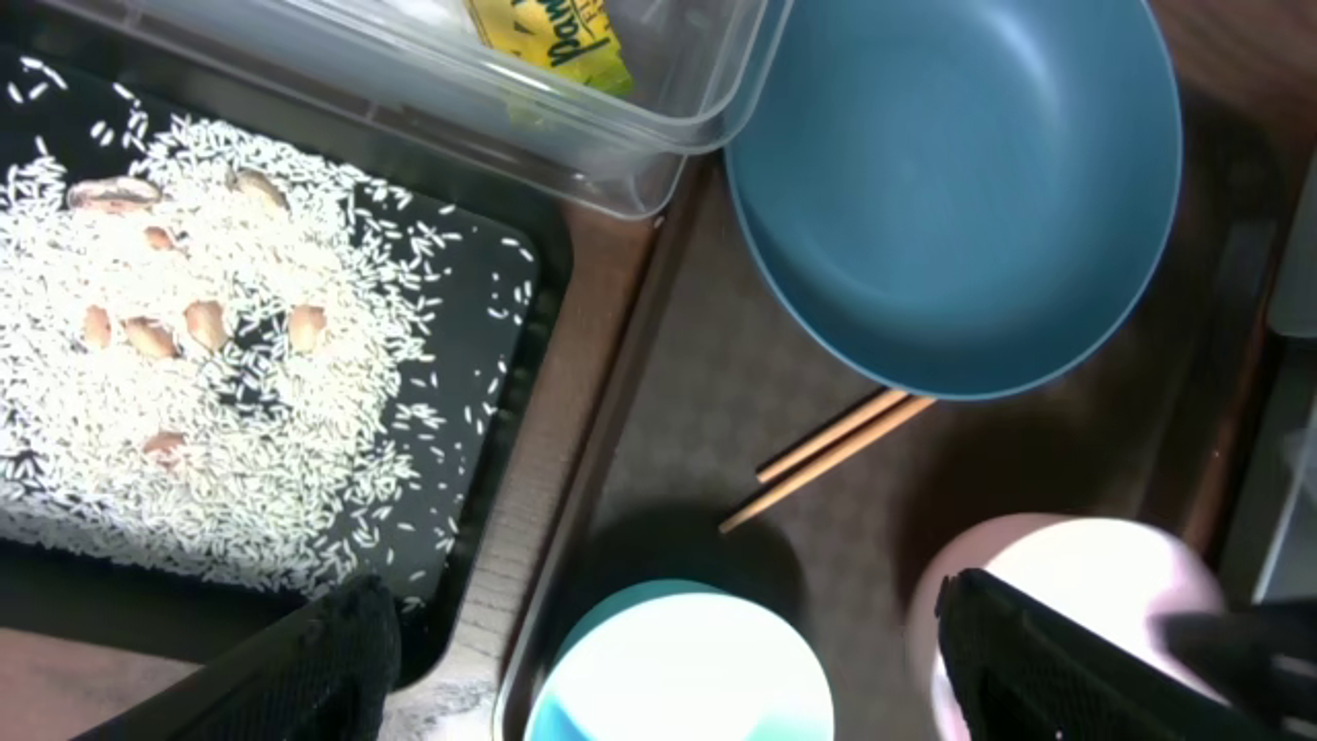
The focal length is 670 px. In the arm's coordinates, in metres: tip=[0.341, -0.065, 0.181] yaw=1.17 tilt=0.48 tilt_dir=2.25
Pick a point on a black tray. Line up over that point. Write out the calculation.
Black tray: pixel (505, 268)
Where the gripper would land: (553, 435)
Offset right in the picture ≈ -0.020 m
Offset up in the picture ≈ 0.068 m
Picture right, in the arm's axes = (cos(yaw), sin(yaw)) = (cos(1.17), sin(1.17)) = (0.390, 0.921)
Picture up, in the arm's axes = (-sin(yaw), cos(yaw)) = (-0.921, 0.390)
Move = offset right × picture right + offset up × picture up = -0.020 × (0.390, 0.921) + 0.068 × (-0.921, 0.390) = (-0.070, 0.008) m
Target = tip + move = (0.341, -0.065) + (-0.070, 0.008) = (0.271, -0.057) m
Distance to move = √((-0.070)² + 0.008²) = 0.070 m
Lined up to begin with (within 0.02 m)? 0.070 ≥ 0.02, so no
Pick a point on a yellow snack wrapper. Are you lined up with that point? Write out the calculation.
Yellow snack wrapper: pixel (548, 38)
Where the gripper would land: (553, 435)
Offset right in the picture ≈ -0.005 m
Offset up in the picture ≈ 0.149 m
Picture right, in the arm's axes = (cos(yaw), sin(yaw)) = (cos(1.17), sin(1.17)) = (0.390, 0.921)
Picture up, in the arm's axes = (-sin(yaw), cos(yaw)) = (-0.921, 0.390)
Move = offset right × picture right + offset up × picture up = -0.005 × (0.390, 0.921) + 0.149 × (-0.921, 0.390) = (-0.139, 0.054) m
Target = tip + move = (0.341, -0.065) + (-0.139, 0.054) = (0.202, -0.011) m
Distance to move = √((-0.139)² + 0.054²) = 0.149 m
Lined up (within 0.02 m)? 0.149 ≥ 0.02, so no
